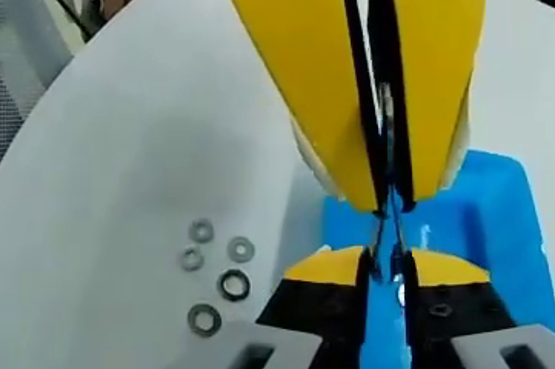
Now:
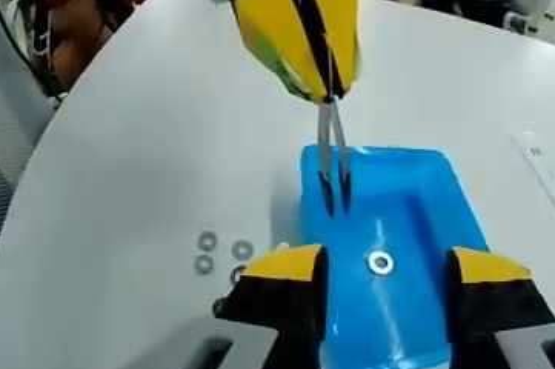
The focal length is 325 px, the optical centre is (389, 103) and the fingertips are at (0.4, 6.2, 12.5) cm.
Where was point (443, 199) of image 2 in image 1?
[511, 216]
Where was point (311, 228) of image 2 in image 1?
[330, 228]
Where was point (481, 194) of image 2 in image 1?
[554, 215]
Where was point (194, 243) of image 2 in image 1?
[185, 232]
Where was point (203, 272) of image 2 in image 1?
[189, 270]
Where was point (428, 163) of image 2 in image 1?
[501, 171]
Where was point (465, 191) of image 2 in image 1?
[538, 210]
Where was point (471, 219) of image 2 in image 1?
[539, 246]
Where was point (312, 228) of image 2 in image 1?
[331, 228]
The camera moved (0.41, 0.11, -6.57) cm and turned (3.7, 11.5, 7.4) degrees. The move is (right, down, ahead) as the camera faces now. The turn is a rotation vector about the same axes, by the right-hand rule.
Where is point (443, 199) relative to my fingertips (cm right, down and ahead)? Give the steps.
In image 1: (511, 216)
Lens distortion: too large to triangulate
Depth by eye ≈ 25.9 cm
Right of the camera ≈ 4.5 cm
Down from the camera ≈ 8.0 cm
Offset = (right, down, depth) - fingertips = (4.5, 8.0, 25.9) - (0.4, 6.2, 12.5) = (4.1, 1.8, 13.4) cm
Would the fingertips close on that exact spot? no
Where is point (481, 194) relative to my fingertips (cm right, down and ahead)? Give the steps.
In image 1: (554, 215)
Lens distortion: too large to triangulate
Depth by eye ≈ 32.1 cm
Right of the camera ≈ 9.7 cm
Down from the camera ≈ 9.6 cm
Offset = (right, down, depth) - fingertips = (9.7, 9.6, 32.1) - (0.4, 6.2, 12.5) = (9.3, 3.4, 19.6) cm
Would the fingertips close on that exact spot? no
